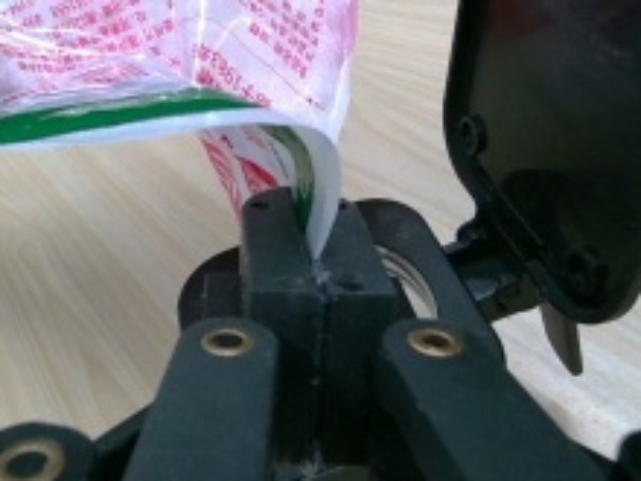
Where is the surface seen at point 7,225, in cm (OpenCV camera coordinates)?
(-18.7, -0.8, 35.9)

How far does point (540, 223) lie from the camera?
0.147m

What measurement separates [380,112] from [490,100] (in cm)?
19.5

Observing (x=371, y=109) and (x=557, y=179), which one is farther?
(x=371, y=109)

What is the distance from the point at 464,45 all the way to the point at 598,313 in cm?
7.0

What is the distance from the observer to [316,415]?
0.086 m

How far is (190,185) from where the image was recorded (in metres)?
0.343

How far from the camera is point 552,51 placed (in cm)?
12.8

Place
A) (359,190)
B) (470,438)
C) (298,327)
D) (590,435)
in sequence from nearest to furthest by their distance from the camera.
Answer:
(470,438)
(298,327)
(590,435)
(359,190)

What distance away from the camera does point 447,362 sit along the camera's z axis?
0.236 feet

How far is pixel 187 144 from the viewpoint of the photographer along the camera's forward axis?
0.371 m

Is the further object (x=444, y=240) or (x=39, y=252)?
(x=39, y=252)

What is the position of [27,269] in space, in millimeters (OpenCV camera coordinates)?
(-159, 16, 328)

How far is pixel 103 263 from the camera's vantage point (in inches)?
12.51

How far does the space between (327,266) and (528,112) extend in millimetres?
75

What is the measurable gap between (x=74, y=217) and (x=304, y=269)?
0.297 meters

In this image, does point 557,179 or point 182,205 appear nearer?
point 557,179

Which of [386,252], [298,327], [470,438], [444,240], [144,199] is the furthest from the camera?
[144,199]

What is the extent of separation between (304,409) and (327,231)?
26mm

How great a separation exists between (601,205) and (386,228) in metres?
0.065

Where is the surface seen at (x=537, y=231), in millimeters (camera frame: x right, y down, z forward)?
(48, -2, 148)

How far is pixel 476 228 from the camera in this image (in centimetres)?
16.8

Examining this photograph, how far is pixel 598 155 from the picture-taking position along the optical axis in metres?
0.121
